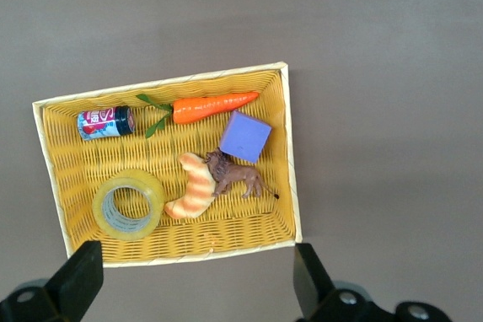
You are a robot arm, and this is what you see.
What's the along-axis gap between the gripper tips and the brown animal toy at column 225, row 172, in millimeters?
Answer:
367 mm.
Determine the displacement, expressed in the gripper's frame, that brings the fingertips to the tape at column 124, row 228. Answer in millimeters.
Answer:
Left: 150 mm, down: 144 mm, forward: 367 mm.
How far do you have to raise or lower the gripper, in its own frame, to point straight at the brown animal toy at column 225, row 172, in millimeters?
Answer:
Down: 49 mm.
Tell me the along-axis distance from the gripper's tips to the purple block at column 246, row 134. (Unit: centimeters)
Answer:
33.3 cm.
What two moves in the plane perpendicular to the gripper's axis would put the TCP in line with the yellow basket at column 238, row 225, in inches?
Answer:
Right: 1.7 in, down: 5.8 in.
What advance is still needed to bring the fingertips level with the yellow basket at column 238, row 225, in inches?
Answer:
15.1 in.
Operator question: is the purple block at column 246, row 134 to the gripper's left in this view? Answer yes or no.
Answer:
No.
